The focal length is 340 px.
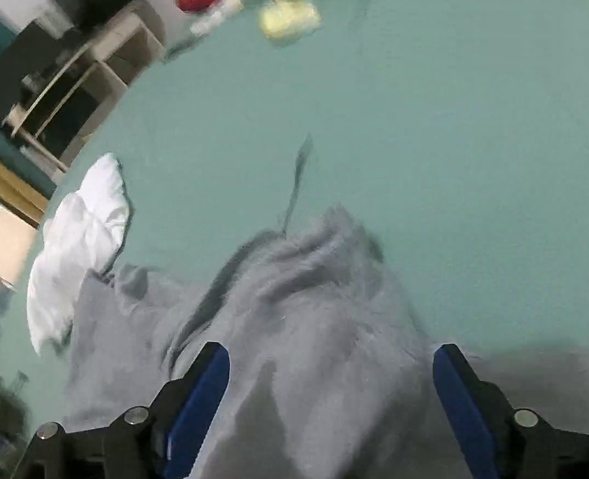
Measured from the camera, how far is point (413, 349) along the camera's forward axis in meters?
0.161

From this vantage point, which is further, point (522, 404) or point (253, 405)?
point (253, 405)

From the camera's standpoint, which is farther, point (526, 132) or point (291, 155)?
point (291, 155)

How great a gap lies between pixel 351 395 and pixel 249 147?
0.877ft

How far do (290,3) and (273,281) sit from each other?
569mm

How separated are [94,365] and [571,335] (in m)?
0.400

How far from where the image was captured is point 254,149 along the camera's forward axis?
0.336 metres

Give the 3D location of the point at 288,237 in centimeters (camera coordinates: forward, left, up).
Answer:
(24.9, 0.4, 0.2)

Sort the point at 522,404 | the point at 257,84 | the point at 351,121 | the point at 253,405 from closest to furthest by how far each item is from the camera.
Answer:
the point at 522,404
the point at 253,405
the point at 351,121
the point at 257,84

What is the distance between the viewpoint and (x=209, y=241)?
0.957 feet

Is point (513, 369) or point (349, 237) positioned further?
point (349, 237)

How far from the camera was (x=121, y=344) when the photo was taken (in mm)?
285

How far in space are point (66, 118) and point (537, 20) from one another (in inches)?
74.85

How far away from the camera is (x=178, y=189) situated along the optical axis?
37.3cm

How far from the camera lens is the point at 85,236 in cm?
36.7

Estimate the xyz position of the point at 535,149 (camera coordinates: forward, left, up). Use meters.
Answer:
(0.185, -0.164, 0.066)

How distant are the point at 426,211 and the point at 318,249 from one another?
0.074 m

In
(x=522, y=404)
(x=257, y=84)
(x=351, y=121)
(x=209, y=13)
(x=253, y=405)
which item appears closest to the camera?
(x=522, y=404)

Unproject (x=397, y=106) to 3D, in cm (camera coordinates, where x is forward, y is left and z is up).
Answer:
(27.2, -8.7, 11.8)

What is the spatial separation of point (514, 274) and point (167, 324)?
25.4cm

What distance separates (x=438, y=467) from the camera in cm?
12.3

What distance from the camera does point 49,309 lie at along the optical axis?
0.336m

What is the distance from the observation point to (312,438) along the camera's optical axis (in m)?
0.156
